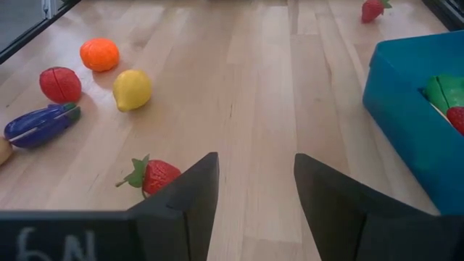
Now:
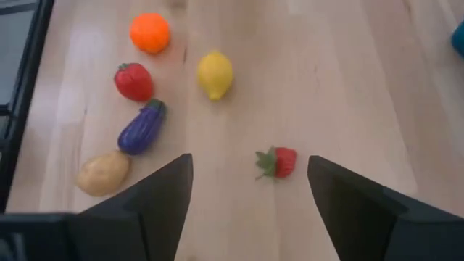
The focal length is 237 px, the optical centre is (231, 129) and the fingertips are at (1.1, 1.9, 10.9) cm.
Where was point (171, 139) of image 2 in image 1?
[69, 142]
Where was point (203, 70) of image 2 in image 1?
[119, 82]
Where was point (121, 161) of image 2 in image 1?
[2, 148]
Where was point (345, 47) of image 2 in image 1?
[266, 92]
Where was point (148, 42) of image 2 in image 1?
[92, 58]
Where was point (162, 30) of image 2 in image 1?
[107, 52]
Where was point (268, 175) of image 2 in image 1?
[134, 185]
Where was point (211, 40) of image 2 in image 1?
[152, 71]
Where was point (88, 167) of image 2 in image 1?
out of view
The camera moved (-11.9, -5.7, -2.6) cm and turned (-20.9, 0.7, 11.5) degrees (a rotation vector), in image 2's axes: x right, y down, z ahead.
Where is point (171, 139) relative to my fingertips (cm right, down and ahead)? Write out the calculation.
Same point in image 1: (69, 142)
Lens distortion: small
Without the rotation = (69, 142) rotated by (20.9, -0.7, -11.5) degrees = (58, 88)
Shift in x = 58 - 171 = -113 px
Pixels from centre = 58 - 231 = -173 px
Depth = (focal length × move right - pixels from centre × move ahead) / shift = (237 × (-11.9) - (-173) × (-2.6)) / (-113) = (-2820.3 - 449.8) / (-113) = -3270.1 / (-113) = 28.9 cm
Right of the camera = (x - centre x) × depth / focal length = (171 - 231) × 28.9 / 237 = -7.3 cm
Down from the camera = (y - centre y) × depth / focal length = (139 - 129) × 28.9 / 237 = 1.2 cm
From the fingertips = (right, down, depth) - fingertips = (-7.3, 1.2, 28.9) - (1.1, 1.9, 10.9) = (-8.4, -0.7, 18.0) cm
Between the fingers? no
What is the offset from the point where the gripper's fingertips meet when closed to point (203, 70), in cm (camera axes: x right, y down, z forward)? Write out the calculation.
Same point in image 1: (119, 82)
Lens distortion: small
Without the rotation = (119, 82) rotated by (20.9, -0.7, -11.5) degrees = (82, 10)
Shift in x = 82 - 203 = -121 px
Pixels from centre = 82 - 231 = -149 px
Depth = (focal length × move right - pixels from centre × move ahead) / shift = (237 × (-11.9) - (-149) × (-2.6)) / (-121) = (-2820.3 - 387.4) / (-121) = -3207.7 / (-121) = 26.5 cm
Right of the camera = (x - centre x) × depth / focal length = (203 - 231) × 26.5 / 237 = -3.1 cm
Down from the camera = (y - centre y) × depth / focal length = (70 - 129) × 26.5 / 237 = -6.6 cm
From the fingertips = (right, down, depth) - fingertips = (-3.1, -6.6, 26.5) - (1.1, 1.9, 10.9) = (-4.2, -8.5, 15.6) cm
Between the fingers? no
